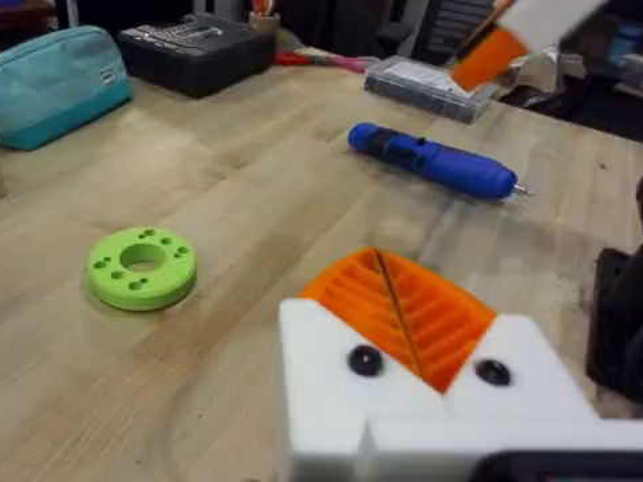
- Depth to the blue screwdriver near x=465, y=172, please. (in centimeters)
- 56.5 cm
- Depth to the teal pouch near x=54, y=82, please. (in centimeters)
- 57.8 cm
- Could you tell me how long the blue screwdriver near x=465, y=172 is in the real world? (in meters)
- 0.229 m
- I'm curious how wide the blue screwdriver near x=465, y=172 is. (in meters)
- 0.043 m
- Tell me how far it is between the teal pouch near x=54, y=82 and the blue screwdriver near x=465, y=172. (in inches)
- 19.4 in
